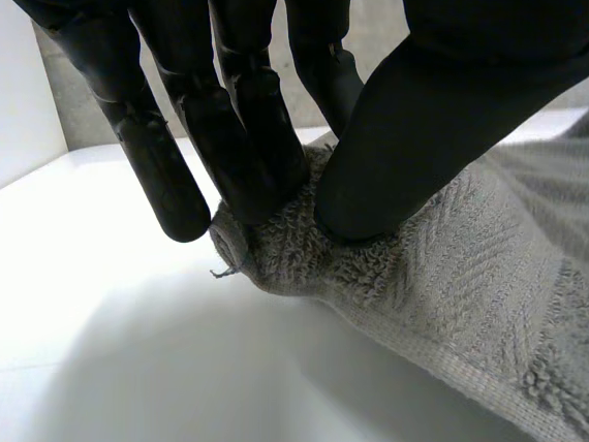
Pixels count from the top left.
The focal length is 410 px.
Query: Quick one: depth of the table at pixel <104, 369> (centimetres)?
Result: 19.9 centimetres
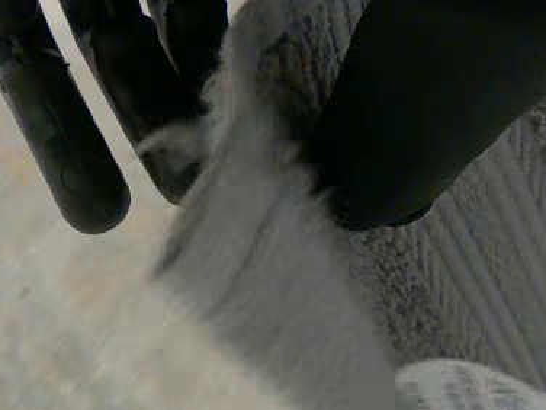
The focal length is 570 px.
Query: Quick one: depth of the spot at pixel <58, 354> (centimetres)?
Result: 65.1 centimetres
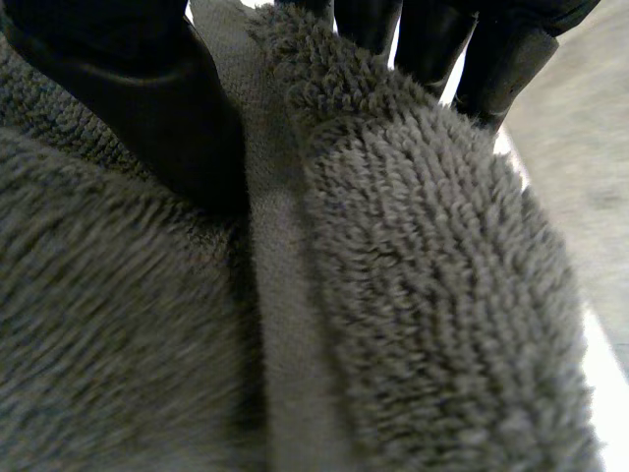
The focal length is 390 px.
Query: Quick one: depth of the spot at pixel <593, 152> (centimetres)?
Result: 48.8 centimetres
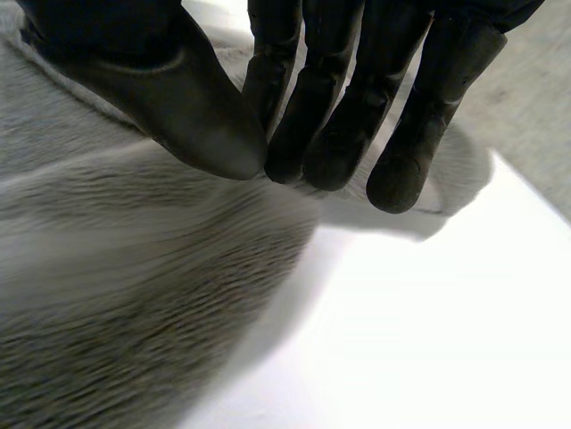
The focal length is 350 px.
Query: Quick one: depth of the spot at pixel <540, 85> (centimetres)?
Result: 61.1 centimetres
